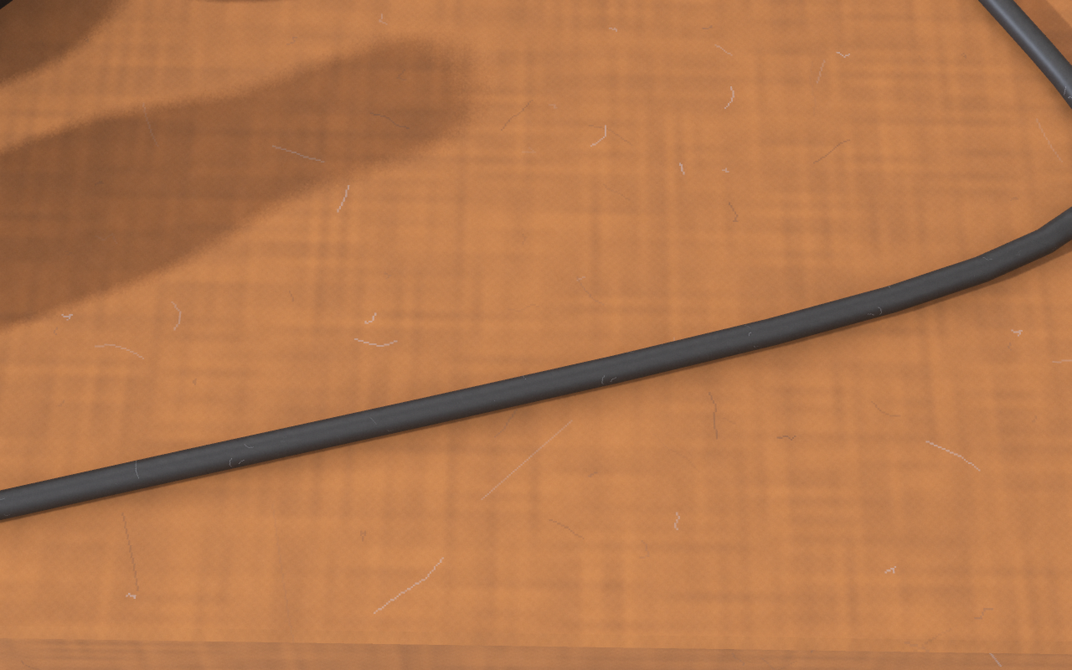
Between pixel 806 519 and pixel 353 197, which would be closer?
pixel 806 519

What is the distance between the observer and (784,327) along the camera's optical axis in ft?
1.463

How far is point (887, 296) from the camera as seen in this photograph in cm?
45.0

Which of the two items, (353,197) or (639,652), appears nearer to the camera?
(639,652)

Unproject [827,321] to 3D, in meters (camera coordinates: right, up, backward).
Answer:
(0.064, 0.003, -0.447)

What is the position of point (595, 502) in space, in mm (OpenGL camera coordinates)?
(13, -35, -431)

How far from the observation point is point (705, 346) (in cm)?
44.3

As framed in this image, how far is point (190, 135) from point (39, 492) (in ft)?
0.321

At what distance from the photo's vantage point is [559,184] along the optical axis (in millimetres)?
470

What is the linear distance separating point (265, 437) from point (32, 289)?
68mm

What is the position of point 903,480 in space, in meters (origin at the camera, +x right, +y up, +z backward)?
(0.078, -0.031, -0.435)

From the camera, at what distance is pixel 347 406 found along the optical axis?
0.441m

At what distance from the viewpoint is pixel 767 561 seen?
0.425 metres

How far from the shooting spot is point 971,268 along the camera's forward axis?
17.86 inches

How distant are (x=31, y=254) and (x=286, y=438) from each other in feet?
0.257

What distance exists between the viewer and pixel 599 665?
0.426 meters

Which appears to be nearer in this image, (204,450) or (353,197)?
(204,450)

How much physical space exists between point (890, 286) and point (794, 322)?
0.080ft

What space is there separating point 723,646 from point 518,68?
0.151 metres

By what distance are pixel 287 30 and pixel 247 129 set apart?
3.0 centimetres

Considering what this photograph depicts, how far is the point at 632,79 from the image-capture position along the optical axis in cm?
48.5
